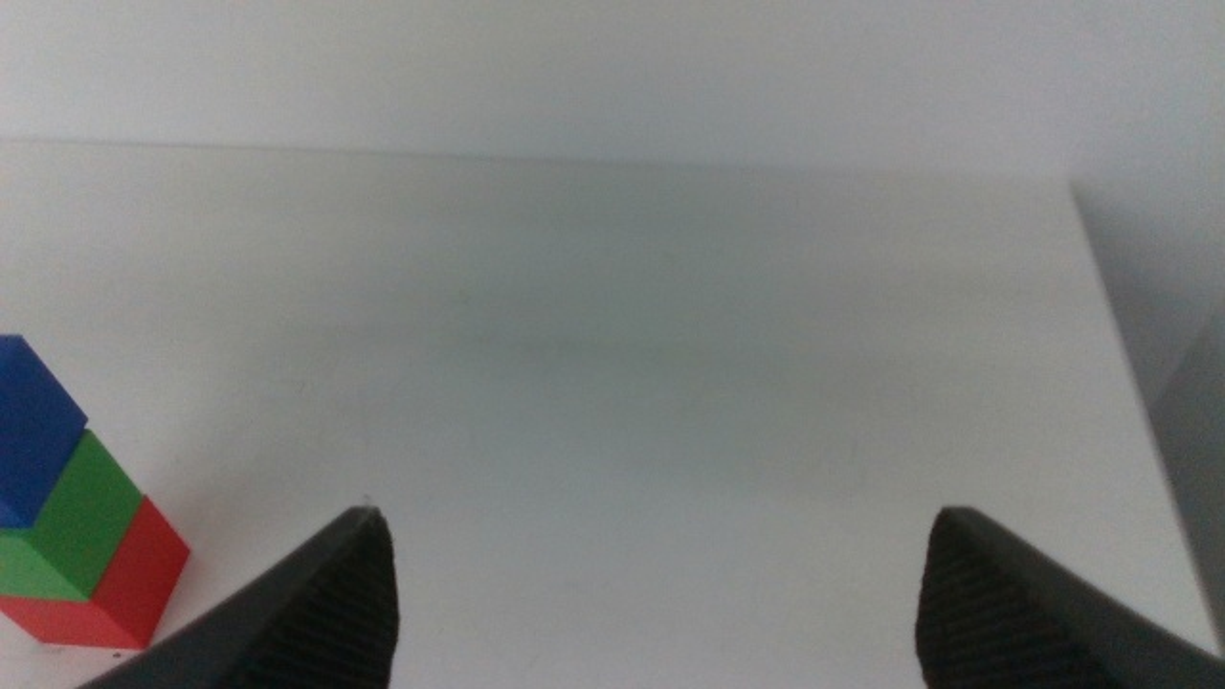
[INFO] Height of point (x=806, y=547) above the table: 0 mm.
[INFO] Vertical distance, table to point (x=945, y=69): 90 mm.
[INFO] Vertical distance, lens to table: 384 mm.
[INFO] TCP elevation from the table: 275 mm.
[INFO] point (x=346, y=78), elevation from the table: 53 mm.
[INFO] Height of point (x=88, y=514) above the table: 81 mm.
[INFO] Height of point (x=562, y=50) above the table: 86 mm.
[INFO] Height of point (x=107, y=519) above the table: 69 mm.
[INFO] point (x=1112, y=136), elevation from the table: 50 mm.
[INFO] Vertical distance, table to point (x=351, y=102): 33 mm.
